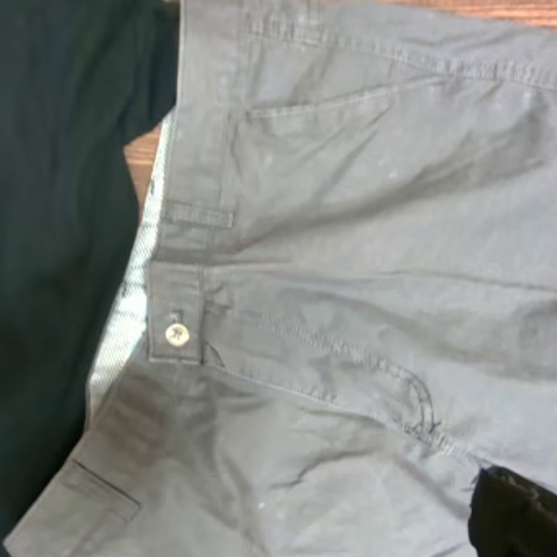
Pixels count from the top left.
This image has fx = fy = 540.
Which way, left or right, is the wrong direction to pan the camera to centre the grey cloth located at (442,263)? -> Left
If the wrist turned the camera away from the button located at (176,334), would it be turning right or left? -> Right
